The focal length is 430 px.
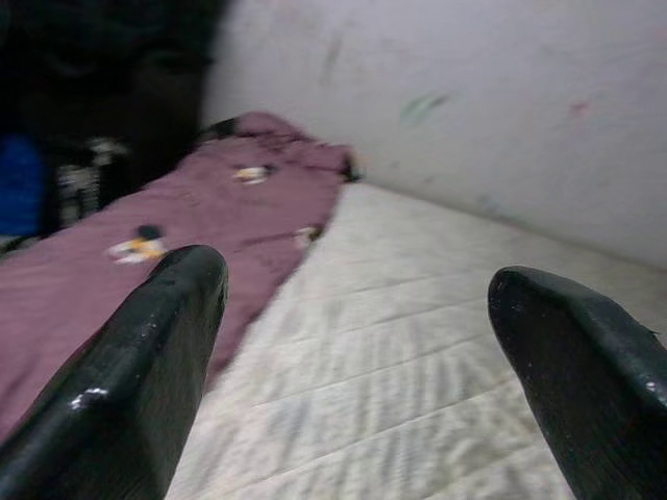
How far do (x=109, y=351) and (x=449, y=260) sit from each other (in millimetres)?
995

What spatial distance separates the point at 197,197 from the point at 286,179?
26.2 centimetres

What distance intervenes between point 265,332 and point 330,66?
0.906m

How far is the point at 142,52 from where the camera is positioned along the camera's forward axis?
96.6 cm

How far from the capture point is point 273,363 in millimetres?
603

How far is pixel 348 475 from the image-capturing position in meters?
0.478

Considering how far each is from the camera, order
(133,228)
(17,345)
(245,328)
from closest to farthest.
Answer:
1. (17,345)
2. (245,328)
3. (133,228)

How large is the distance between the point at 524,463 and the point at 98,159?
117.3cm

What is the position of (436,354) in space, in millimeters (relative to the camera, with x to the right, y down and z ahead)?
(164, 171, 696)

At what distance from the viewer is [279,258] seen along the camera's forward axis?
31.68 inches

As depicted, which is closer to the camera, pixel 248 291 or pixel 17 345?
pixel 17 345

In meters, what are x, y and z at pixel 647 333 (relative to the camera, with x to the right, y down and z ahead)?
(0.049, 0.013, 0.066)

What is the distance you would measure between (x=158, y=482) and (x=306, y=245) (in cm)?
82.1

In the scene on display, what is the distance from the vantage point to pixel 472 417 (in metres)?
0.595

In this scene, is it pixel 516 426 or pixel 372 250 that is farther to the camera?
pixel 372 250

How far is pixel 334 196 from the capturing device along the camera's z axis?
113.4cm

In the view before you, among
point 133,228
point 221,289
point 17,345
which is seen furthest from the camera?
point 133,228

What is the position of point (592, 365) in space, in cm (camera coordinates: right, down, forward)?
(4.0, 1.8, 6.6)

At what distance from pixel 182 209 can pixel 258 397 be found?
490 millimetres

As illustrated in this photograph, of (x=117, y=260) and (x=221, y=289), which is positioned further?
(x=117, y=260)

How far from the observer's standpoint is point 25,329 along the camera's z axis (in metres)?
0.525

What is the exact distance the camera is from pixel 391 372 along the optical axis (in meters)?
0.636

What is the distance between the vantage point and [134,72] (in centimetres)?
100.0
